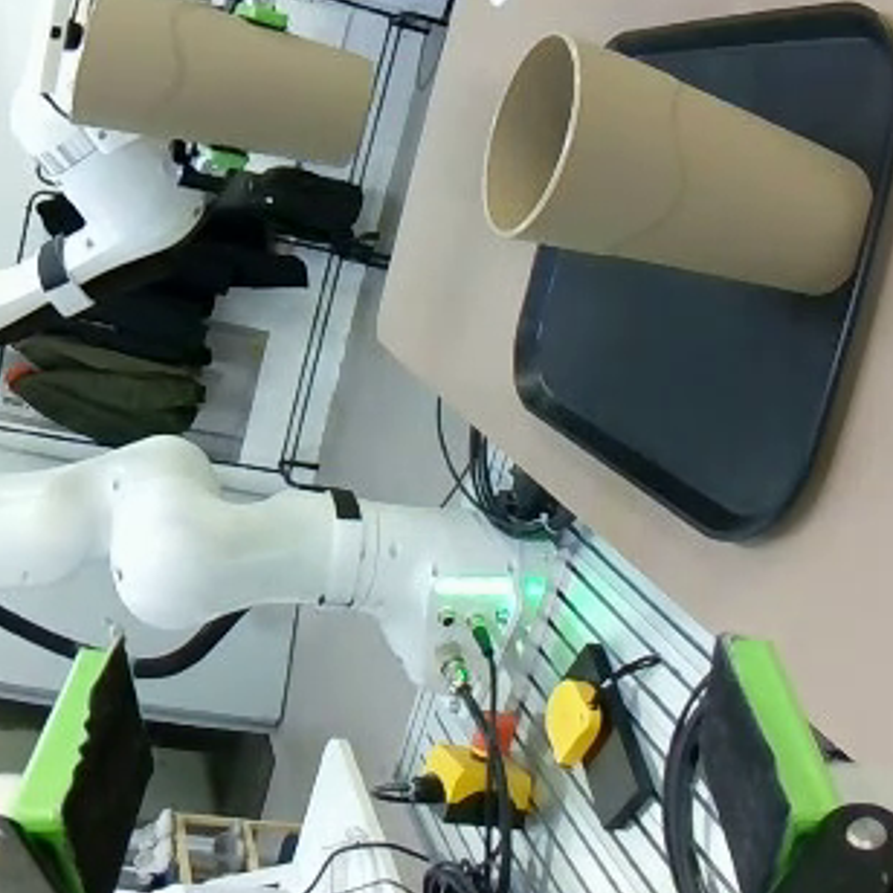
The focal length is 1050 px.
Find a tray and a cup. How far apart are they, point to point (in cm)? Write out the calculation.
Tray: at (691, 381), depth: about 55.2 cm
Cup: at (613, 158), depth: about 38.1 cm
Difference across the image: about 11.7 cm
Depth difference = 55.2 - 38.1 = 17.1 cm
Distance = sqrt(difference across the image^2 + depth difference^2) = sqrt(11.7^2 + 17.1^2) = 20.7 cm
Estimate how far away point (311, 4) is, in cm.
412.6
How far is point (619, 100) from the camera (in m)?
0.380
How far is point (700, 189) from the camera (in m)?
0.398
